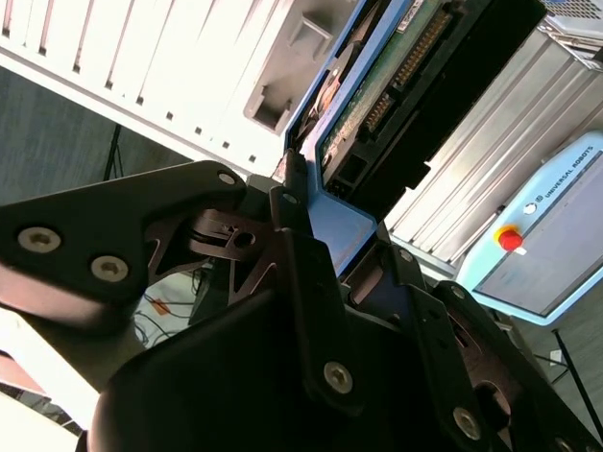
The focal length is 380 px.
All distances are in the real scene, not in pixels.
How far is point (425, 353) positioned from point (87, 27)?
51.2 cm

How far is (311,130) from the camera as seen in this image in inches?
7.21

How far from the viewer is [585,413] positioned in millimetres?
1978

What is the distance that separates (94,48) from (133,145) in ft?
3.208

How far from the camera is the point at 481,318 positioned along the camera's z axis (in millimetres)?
114

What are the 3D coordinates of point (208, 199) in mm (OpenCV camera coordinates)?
(-24, -7, 99)

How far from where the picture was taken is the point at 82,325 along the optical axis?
0.217 feet

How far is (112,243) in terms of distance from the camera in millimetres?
73

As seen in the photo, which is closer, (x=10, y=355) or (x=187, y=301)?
(x=10, y=355)

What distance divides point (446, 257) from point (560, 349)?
5.628 feet

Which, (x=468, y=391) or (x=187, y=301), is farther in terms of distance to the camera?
(x=187, y=301)

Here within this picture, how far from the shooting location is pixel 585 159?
48.2 cm

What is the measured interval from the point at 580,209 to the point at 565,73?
0.627 feet

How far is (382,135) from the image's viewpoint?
0.121 meters

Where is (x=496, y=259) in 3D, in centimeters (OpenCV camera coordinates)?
(29.1, 5.0, 56.4)

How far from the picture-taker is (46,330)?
6.5 cm

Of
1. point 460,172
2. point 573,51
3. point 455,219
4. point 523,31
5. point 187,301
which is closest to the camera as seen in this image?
point 523,31

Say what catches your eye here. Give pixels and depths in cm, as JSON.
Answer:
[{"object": "disk", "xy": [377, 101], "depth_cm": 11.9}]
